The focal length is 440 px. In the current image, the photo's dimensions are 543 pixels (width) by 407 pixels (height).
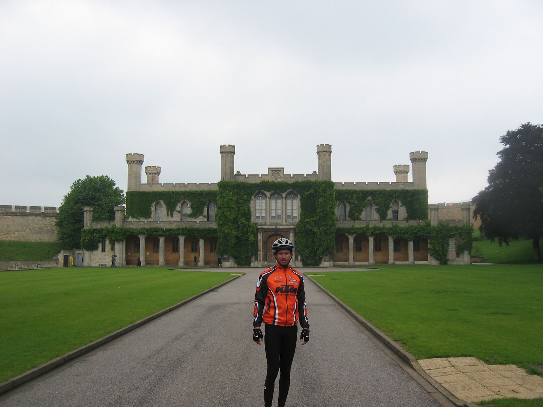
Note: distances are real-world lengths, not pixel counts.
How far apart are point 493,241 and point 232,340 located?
5299 cm

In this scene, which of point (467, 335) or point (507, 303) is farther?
point (507, 303)

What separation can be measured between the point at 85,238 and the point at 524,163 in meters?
50.5

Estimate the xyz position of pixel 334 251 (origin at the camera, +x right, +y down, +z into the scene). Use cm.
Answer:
(756, 578, 5309)

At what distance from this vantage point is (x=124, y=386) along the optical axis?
7.23 m

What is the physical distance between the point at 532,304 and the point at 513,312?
8.25ft

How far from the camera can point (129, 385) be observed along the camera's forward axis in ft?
23.8

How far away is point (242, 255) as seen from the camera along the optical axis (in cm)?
5062

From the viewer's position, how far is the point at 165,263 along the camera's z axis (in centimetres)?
5384

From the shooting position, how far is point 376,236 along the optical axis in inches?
2099

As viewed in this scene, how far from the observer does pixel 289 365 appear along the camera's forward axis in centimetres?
597

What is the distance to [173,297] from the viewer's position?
18.7 meters

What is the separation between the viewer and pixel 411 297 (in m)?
17.8

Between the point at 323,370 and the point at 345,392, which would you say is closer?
the point at 345,392

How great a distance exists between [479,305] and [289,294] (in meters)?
11.9

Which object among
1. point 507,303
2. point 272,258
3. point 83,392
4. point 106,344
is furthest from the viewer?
point 272,258

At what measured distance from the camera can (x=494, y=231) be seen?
2035 inches

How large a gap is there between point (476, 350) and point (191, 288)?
52.7ft

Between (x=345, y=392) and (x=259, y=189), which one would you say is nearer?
(x=345, y=392)

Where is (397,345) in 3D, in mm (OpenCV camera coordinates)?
(2705, 3046, 9508)

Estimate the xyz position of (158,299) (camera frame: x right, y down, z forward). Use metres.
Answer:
(-4.52, 3.86, 17.81)

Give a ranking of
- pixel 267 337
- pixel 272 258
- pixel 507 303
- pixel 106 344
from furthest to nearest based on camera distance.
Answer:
pixel 272 258 → pixel 507 303 → pixel 106 344 → pixel 267 337

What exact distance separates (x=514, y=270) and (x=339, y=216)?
22.9m
